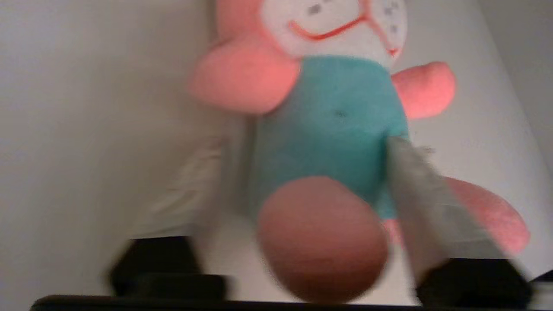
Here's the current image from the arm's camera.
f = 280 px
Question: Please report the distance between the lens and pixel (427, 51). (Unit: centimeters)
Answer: 34.9

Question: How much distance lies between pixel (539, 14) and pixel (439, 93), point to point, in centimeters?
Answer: 41.7

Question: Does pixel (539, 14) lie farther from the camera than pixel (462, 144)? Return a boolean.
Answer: true

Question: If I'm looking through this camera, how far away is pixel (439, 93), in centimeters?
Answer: 16.7

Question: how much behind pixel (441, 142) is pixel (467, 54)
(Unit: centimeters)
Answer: 11.2

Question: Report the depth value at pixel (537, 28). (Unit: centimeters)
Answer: 41.4

